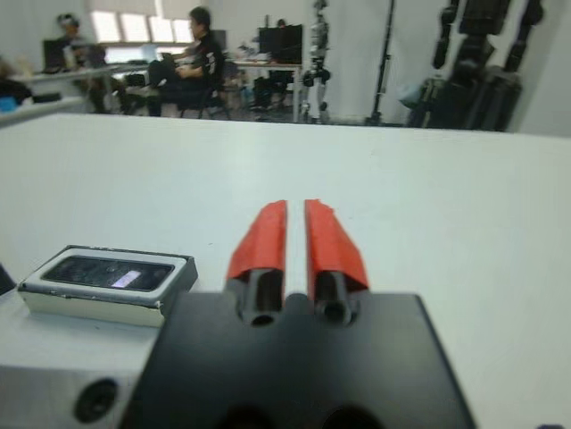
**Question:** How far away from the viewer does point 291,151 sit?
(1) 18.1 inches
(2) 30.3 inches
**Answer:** (1)

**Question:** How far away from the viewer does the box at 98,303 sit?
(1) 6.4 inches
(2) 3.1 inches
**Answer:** (1)

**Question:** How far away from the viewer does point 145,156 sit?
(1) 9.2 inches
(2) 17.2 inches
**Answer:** (2)

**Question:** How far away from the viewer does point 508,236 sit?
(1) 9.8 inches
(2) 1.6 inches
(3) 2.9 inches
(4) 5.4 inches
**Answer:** (1)

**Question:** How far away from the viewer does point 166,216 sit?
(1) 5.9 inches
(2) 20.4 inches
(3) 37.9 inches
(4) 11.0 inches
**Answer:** (4)

